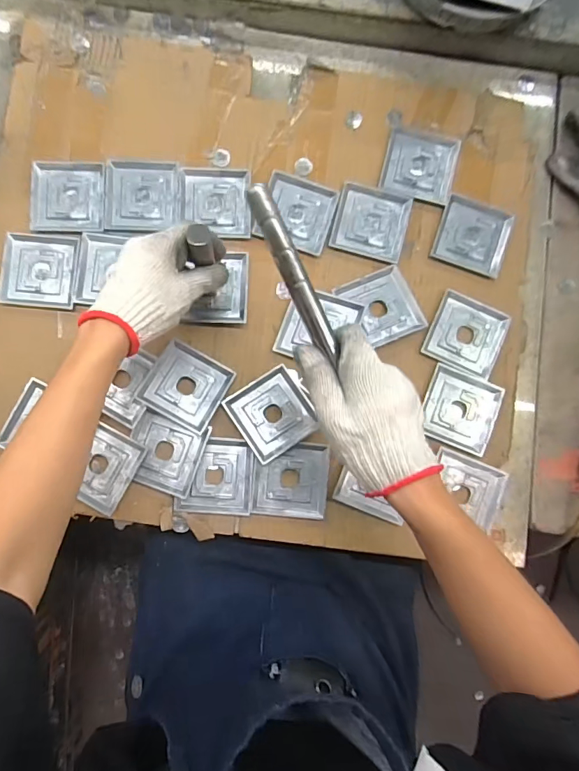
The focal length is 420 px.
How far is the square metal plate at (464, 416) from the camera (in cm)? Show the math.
Edges: (423, 398), (495, 425)
Real span ≈ 9.5 cm
Apparent span = √((495 − 423)² + (425 − 398)²) = 77 px
Distance = focal length × real span / apparent span = 420 × 9.5 / 77 = 51.8 cm
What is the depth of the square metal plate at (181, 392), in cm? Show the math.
Edges: (152, 368), (218, 405)
Real span ≈ 9.1 cm
Apparent span = √((218 − 152)² + (405 − 368)²) = 76 px
Distance = focal length × real span / apparent span = 420 × 9.1 / 76 = 50.3 cm
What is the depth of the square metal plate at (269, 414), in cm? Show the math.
Edges: (239, 432), (303, 389)
Real span ≈ 9.3 cm
Apparent span = √((303 − 239)² + (432 − 389)²) = 77 px
Distance = focal length × real span / apparent span = 420 × 9.3 / 77 = 50.7 cm
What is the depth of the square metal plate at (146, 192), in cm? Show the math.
Edges: (106, 196), (179, 196)
Real span ≈ 9.3 cm
Apparent span = 179 − 106 = 73 px
Distance = focal length × real span / apparent span = 420 × 9.3 / 73 = 53.5 cm
